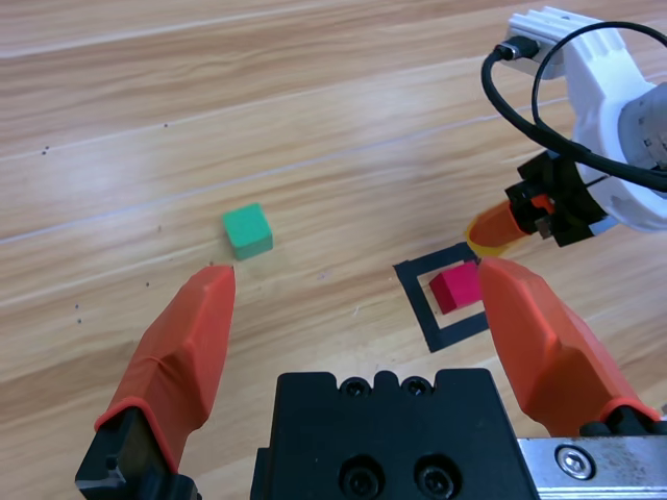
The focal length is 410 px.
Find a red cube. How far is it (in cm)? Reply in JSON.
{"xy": [454, 286], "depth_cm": 41.5}
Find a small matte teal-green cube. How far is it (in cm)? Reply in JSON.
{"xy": [246, 226], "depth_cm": 41.5}
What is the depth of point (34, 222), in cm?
43.1
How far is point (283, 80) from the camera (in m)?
0.534
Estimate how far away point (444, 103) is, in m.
0.552
